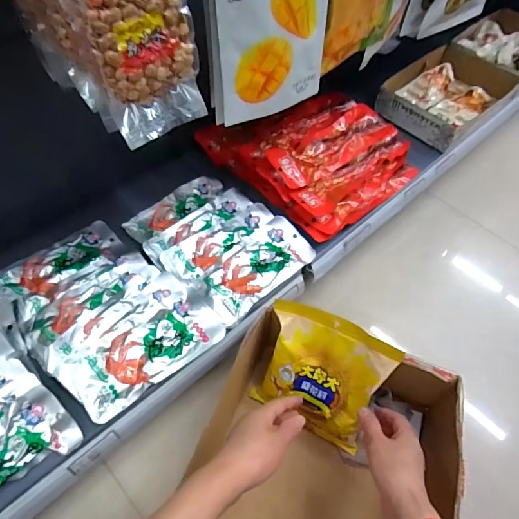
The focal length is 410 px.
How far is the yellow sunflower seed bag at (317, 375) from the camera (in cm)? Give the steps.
Edge pixels: (273, 303), (397, 367)
Real span ≈ 19.2 cm
Apparent span = √((397 - 273)² + (367 - 303)²) = 140 px
Distance = focal length × real span / apparent span = 410 × 19.2 / 140 = 56.2 cm
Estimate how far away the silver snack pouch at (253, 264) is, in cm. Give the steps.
Edge pixels: (212, 307), (301, 235)
Real span ≈ 17.0 cm
Apparent span = √((301 - 212)² + (307 - 235)²) = 114 px
Distance = focal length × real span / apparent span = 410 × 17.0 / 114 = 61.1 cm
